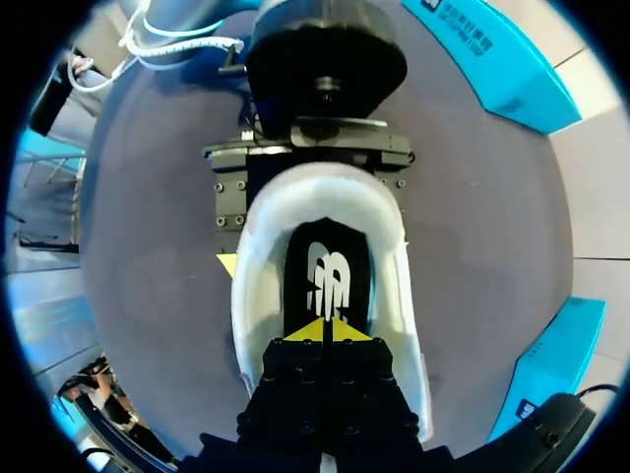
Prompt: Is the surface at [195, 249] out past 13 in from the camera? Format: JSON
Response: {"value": false}

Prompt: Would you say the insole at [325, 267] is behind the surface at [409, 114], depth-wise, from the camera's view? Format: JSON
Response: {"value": false}

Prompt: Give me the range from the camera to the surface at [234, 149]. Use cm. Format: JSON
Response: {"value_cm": 10.5}

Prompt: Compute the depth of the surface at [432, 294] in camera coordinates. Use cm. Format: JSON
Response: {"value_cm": 17.8}

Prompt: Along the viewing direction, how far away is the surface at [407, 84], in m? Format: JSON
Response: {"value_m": 0.182}

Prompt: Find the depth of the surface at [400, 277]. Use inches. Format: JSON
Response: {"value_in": 3.2}

